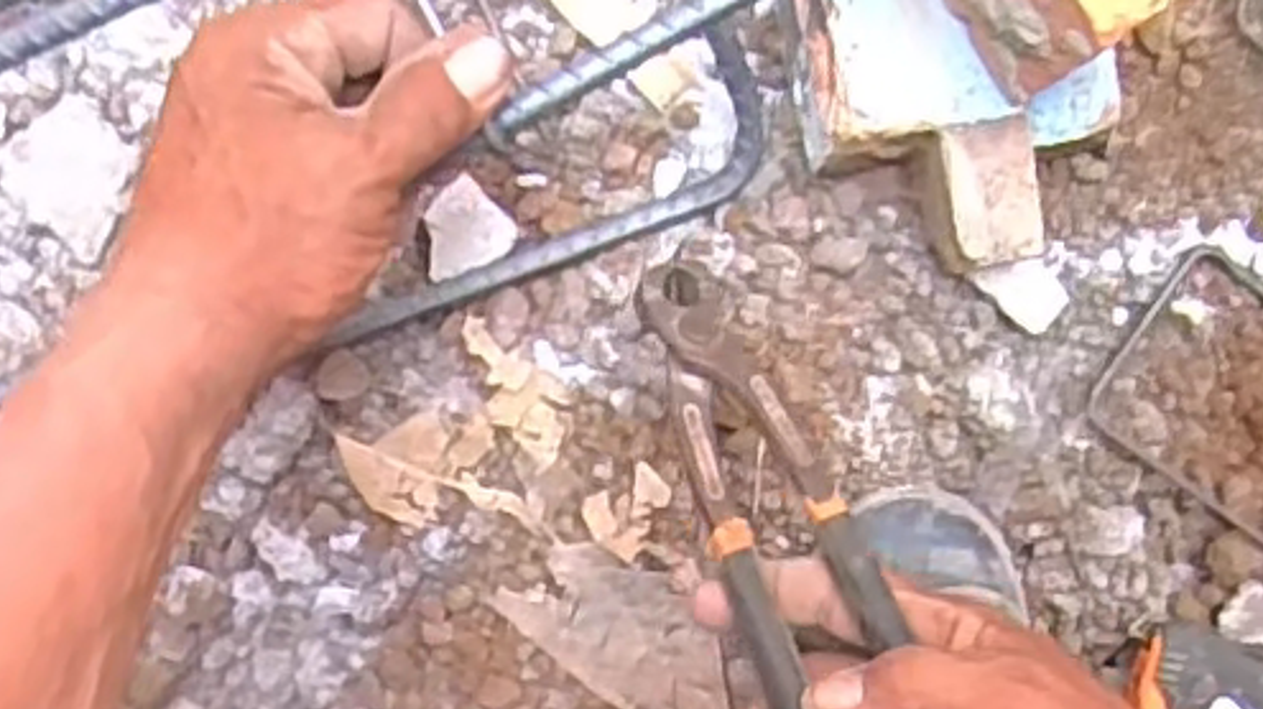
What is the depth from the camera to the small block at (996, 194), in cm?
51.8
